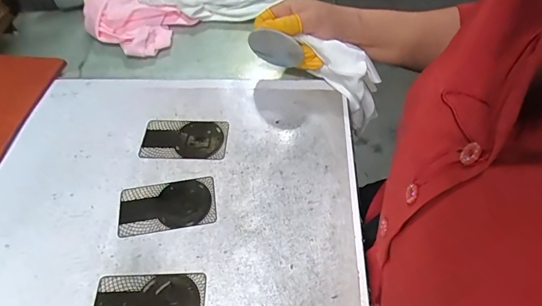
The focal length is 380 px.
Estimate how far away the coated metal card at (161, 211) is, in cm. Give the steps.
Edges: (118, 215), (215, 200)
Real size ≈ 8.9 cm
Size in pixels = √((215 - 118)² + (215 - 200)²) = 98 px
Distance from the camera = focal length × real size / size in pixels = 380 × 8.9 / 98 = 34.5 cm
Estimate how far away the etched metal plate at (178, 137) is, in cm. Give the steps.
Edges: (143, 139), (226, 140)
Real size ≈ 8.5 cm
Size in pixels = √((226 - 143)² + (140 - 139)²) = 83 px
Distance from the camera = focal length × real size / size in pixels = 380 × 8.5 / 83 = 38.9 cm
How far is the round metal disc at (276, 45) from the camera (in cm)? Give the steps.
Edges: (247, 37), (303, 57)
Real size ≈ 6.4 cm
Size in pixels = √((303 - 247)² + (57 - 37)²) = 59 px
Distance from the camera = focal length × real size / size in pixels = 380 × 6.4 / 59 = 41.2 cm
